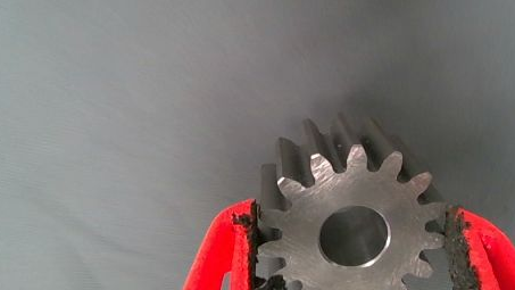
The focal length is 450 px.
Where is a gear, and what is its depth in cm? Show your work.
Pixel: (352, 221)
Opposite edges: (260, 214), (434, 219)
Span in the image = sqrt((434 - 260)^2 + (219 - 214)^2) = 174 px
True span: about 3.7 cm
Distance from the camera = focal length * true span / span in the image = 450 * 3.7 / 174 = 9.6 cm
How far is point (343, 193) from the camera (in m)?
0.091
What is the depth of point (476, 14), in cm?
13.1
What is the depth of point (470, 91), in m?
0.137
